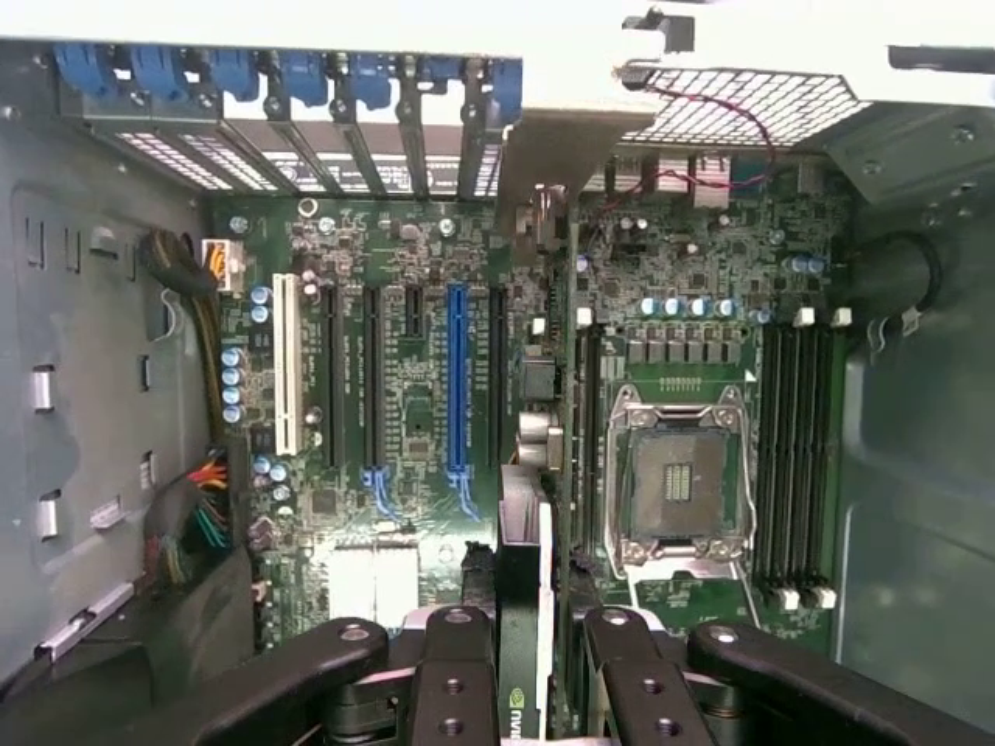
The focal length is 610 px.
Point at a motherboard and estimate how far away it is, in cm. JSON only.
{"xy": [395, 341], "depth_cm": 30.4}
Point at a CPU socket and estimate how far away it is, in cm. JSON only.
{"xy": [678, 505], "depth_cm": 32.1}
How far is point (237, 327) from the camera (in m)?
0.297
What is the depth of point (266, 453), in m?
0.300
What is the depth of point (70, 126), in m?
0.191
